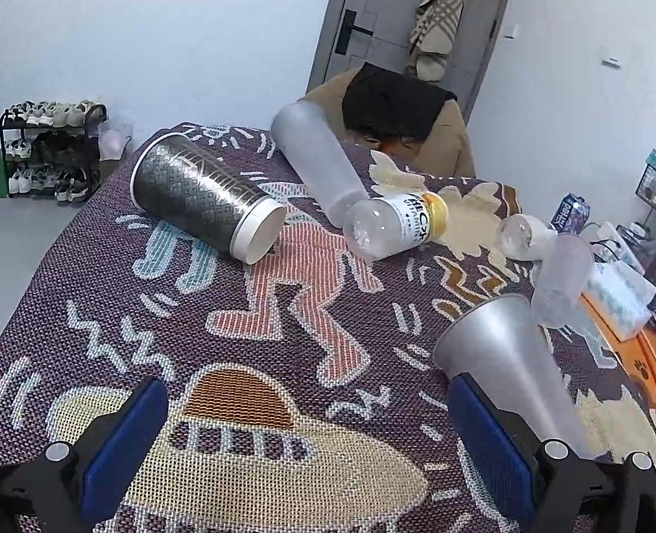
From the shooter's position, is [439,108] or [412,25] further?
[412,25]

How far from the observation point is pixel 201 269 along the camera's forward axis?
0.29 meters

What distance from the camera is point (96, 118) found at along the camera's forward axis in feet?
4.45

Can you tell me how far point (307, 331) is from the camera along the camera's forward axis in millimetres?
268

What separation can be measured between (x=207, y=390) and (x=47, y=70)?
6.757ft

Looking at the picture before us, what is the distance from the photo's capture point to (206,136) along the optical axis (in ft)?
1.55

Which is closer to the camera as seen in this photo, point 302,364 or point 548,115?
point 302,364

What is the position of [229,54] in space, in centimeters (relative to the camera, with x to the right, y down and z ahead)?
(-45.4, -102.5, 142.3)

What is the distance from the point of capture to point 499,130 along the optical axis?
1.50 m

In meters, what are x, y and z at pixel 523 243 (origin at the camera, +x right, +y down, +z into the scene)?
(0.285, -0.035, 0.457)

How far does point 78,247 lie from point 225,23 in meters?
1.58

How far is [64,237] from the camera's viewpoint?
24.5 cm

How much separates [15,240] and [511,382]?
6.261ft

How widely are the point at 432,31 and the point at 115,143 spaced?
1.62 metres

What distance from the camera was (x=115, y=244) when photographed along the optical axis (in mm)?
271

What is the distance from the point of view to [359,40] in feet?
4.78

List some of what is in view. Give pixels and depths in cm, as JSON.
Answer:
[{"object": "short frosted cup", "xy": [561, 279], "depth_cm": 35.1}, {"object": "patterned black-and-silver cup", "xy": [203, 197], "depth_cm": 28.1}, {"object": "coat", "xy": [398, 114], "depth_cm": 96.7}, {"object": "yellow cap", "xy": [436, 214], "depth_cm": 38.7}]

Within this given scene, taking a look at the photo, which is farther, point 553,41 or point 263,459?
point 553,41
